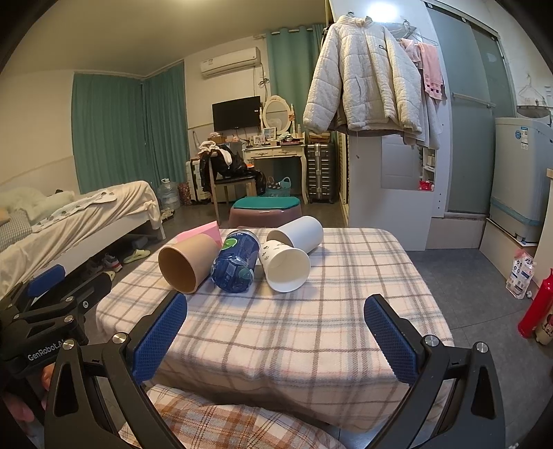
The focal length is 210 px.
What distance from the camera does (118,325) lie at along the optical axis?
0.25 m

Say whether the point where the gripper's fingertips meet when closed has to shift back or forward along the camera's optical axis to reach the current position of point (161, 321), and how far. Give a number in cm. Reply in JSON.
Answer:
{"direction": "back", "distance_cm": 5.0}

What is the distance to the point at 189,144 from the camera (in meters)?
3.06

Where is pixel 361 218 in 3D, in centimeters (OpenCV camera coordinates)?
(55.5, -8.8, 131.6)

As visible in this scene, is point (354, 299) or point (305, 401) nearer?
point (305, 401)

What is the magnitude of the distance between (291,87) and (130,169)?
9.403 ft

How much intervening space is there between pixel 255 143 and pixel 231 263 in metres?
2.55

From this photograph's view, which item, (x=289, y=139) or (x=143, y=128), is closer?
(x=289, y=139)

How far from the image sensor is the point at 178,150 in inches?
123.75

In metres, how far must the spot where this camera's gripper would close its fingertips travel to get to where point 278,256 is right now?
0.18

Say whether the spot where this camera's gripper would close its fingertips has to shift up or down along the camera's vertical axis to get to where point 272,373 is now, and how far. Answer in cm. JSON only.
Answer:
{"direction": "down", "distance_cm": 11.7}

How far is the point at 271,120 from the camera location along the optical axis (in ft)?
8.37

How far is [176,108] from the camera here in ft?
9.37

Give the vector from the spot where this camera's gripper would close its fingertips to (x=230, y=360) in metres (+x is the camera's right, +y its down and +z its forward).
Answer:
(-0.055, 0.113, 0.083)

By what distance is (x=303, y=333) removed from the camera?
24.5 centimetres

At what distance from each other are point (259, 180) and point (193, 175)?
1352 millimetres

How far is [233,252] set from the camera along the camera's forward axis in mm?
329

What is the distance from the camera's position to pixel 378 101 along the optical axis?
86.4 centimetres

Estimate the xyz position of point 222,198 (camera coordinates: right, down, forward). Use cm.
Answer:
(-67.2, -42.1, 258.0)

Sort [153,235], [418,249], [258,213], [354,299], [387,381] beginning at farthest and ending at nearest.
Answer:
1. [153,235]
2. [418,249]
3. [258,213]
4. [354,299]
5. [387,381]

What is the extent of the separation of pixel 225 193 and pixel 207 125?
1.32 m

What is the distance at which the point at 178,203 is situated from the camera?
2.91 m

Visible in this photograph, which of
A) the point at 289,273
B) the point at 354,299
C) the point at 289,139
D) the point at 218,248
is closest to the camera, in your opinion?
the point at 354,299

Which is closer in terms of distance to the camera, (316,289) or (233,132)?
(316,289)

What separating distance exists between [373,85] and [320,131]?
41.5 cm

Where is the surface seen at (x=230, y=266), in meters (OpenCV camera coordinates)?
(-0.070, 0.053, 0.314)

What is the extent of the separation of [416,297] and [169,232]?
2205 millimetres
